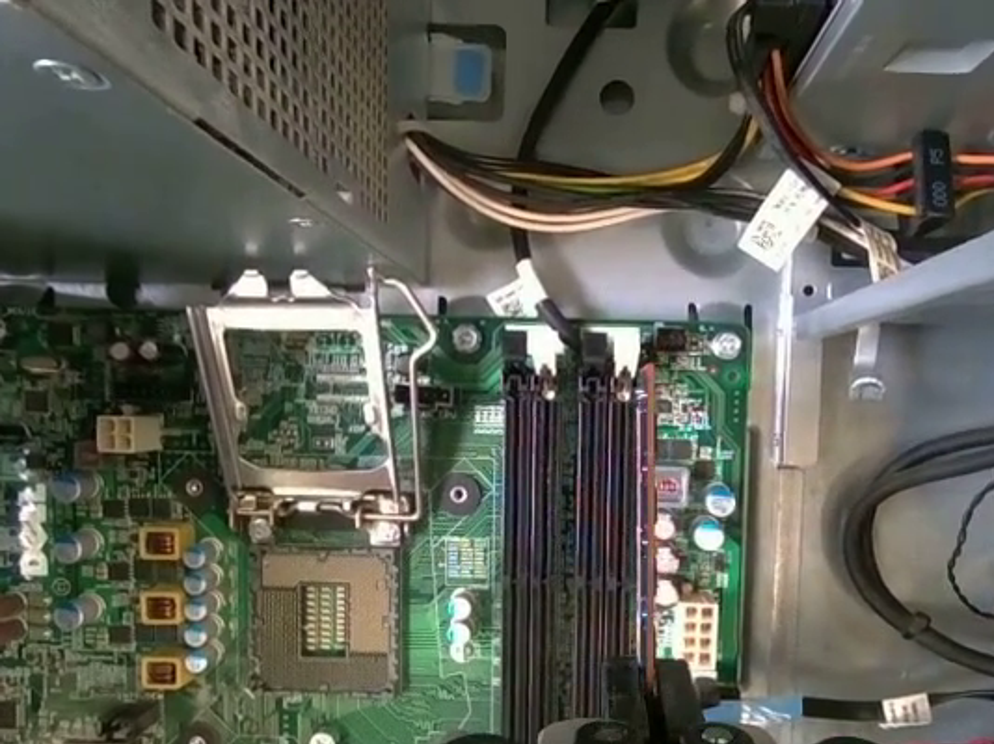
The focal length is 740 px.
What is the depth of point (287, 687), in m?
0.209
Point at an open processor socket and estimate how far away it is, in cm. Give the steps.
Location: (326, 616)
Edges: (254, 621), (395, 621)
Apparent size = 395 - 254 = 141 px
True size ≈ 4.0 cm
Depth = focal length × true size / apparent size = 740 × 4.0 / 141 = 21.0 cm
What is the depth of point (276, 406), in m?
0.206
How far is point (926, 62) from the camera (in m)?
0.146
